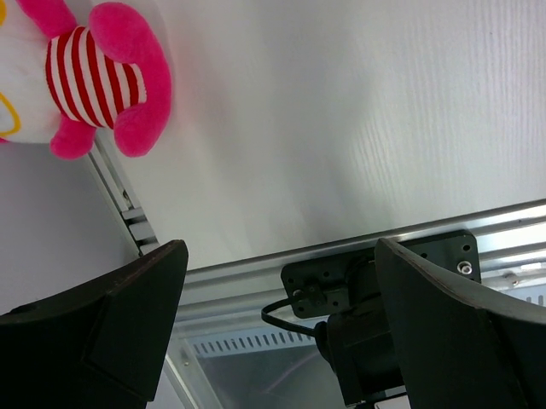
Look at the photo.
> what depth is the metal rail at [478, 225] at
[A] 7.7 inches [B] 12.7 inches
B
> What's nearer the camera in this picture, the spot at [297, 279] or the spot at [224, 106]?
[A] the spot at [224, 106] [B] the spot at [297, 279]
A
> Depth ordering question: the spot at [311, 273] in front of the spot at [403, 254] relative to the camera?
[A] Yes [B] No
B
> In this picture, how far from the camera is the spot at [287, 40]?
[A] 42.8 inches [B] 11.0 inches [C] 21.7 inches
B
> Determine whether the spot at [317, 55] is located at a distance greater than 8 inches from the camera.
[A] Yes [B] No
A
